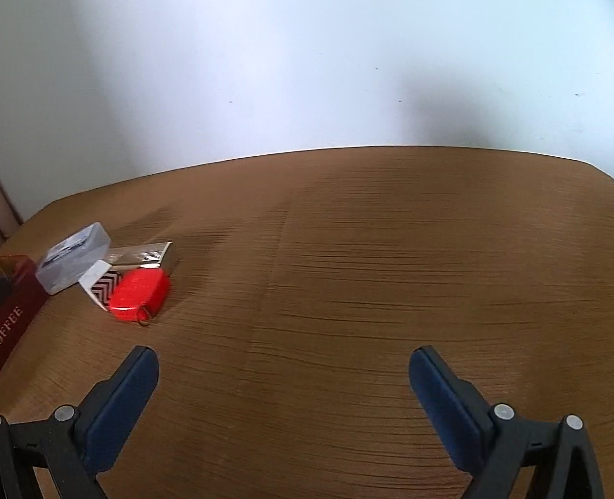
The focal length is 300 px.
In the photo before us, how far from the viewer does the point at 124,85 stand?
33.7cm

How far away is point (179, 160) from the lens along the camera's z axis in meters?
0.423

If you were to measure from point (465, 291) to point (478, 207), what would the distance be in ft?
0.347

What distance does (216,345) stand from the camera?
0.170 meters

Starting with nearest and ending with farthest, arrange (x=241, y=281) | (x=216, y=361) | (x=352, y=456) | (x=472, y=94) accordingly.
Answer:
(x=352, y=456) < (x=216, y=361) < (x=241, y=281) < (x=472, y=94)

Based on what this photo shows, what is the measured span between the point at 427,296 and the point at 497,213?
122 mm

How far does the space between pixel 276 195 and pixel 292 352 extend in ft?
0.586

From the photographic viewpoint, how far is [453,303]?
0.165 metres

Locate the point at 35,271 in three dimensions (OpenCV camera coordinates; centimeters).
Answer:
(-30.5, 2.1, 23.4)

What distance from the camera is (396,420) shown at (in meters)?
0.119

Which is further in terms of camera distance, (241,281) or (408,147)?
(408,147)

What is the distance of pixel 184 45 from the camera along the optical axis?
299 millimetres

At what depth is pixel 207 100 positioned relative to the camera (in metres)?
0.350

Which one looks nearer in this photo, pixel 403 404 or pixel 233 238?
pixel 403 404

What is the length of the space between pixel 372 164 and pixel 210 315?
237 mm

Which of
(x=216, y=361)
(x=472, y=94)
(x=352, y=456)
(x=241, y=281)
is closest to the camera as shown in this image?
(x=352, y=456)

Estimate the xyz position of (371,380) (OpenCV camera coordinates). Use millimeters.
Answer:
(33, 65, 138)

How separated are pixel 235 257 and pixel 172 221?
12.0cm

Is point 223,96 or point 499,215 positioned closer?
point 499,215

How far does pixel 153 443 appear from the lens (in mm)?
120

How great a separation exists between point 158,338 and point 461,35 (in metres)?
0.427

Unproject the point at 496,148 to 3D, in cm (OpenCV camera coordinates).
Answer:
(25.9, -13.7, 32.9)

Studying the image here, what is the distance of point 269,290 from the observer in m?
0.200
